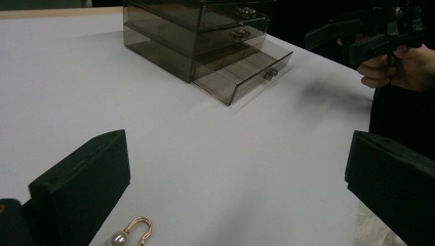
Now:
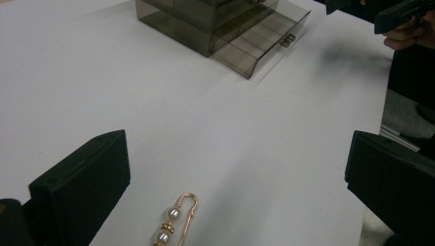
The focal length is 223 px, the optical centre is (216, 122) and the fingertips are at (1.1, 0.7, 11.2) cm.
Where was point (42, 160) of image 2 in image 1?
out of view
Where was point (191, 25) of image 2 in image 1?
[174, 51]
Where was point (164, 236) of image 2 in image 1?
out of view
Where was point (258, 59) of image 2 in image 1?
[237, 85]
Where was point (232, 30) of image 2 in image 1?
[216, 60]
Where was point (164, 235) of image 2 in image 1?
out of view
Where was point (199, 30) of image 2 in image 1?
[181, 55]
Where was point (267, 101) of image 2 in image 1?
[246, 128]
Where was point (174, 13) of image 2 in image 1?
[159, 40]
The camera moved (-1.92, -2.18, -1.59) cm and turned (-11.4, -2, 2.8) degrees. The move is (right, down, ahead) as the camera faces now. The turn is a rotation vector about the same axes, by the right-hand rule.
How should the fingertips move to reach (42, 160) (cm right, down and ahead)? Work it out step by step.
Match in image 1: out of view, so can't triangulate
Estimated depth ≈ 18.0 cm
Right of the camera ≈ -14.2 cm
Down from the camera ≈ 3.1 cm
Offset = (right, down, depth) - fingertips = (-14.2, 3.1, 18.0) - (1.1, 0.7, 11.2) = (-15.3, 2.4, 6.8) cm
Between the fingers? no
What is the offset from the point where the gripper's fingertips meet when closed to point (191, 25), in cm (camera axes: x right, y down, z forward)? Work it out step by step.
Match in image 1: (174, 51)
Lens distortion: small
With the camera's turn undone = (174, 51) rotated by (11.4, 2, -2.8) degrees = (174, 1)
Parallax in y = 1 - 25 = -24 px
Pixels from centre = 1 - 122 = -121 px
Depth = (focal length * move down - pixels from centre * move ahead) / parallax = (223 * (-2.18) - (-121) * (-1.59)) / (-24) = (-486.14 - 192.39) / (-24) = -678.53 / (-24) = 28.3 cm
Right of the camera = (x - centre x) * depth / focal length = (191 - 216) * 28.3 / 223 = -3.2 cm
Down from the camera = (y - centre y) * depth / focal length = (25 - 122) * 28.3 / 223 = -12.3 cm
Offset = (right, down, depth) - fingertips = (-3.2, -12.3, 28.3) - (1.1, 0.7, 11.2) = (-4.3, -13.0, 17.1) cm
Between the fingers? no
